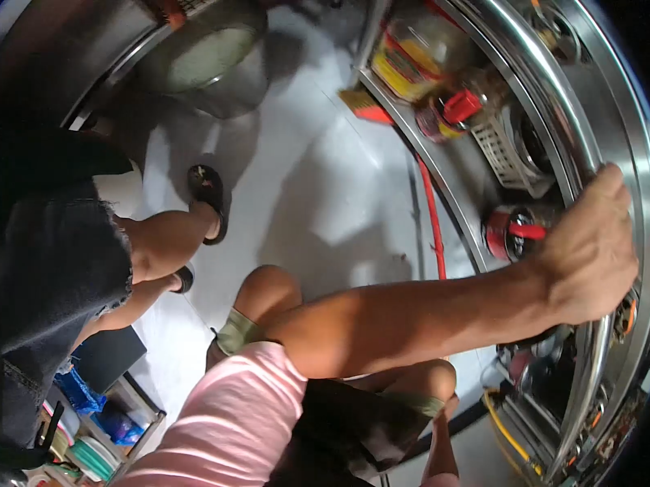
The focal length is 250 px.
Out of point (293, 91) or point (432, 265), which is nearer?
point (293, 91)

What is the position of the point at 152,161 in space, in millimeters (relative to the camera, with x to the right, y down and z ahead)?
(-586, -297, 680)

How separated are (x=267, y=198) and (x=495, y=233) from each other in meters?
0.647

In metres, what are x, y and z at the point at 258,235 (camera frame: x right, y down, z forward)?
(-0.201, -0.025, 0.740)

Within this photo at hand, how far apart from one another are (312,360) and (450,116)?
50.2cm

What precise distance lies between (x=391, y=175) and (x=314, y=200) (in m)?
0.256

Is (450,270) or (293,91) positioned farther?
(450,270)

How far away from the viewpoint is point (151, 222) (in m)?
0.371

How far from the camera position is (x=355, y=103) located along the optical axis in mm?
657

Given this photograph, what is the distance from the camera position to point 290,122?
70.0 cm

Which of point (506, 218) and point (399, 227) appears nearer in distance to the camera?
point (506, 218)

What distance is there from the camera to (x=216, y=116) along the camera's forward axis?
26.23 inches

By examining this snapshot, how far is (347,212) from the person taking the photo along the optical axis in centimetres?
75.4

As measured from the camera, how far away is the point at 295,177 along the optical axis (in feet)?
2.398

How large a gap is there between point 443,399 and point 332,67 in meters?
0.967

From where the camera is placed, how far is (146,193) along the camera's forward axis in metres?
0.694

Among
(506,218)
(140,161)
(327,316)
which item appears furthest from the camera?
(140,161)

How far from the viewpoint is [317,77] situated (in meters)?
0.674

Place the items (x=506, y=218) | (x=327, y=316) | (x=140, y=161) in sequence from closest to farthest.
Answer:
(x=327, y=316) < (x=506, y=218) < (x=140, y=161)

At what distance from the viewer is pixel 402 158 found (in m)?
0.733

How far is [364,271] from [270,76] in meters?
0.702

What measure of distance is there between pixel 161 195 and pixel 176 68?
0.439m

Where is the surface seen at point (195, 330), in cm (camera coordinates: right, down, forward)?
(-45.2, 30.9, 75.8)
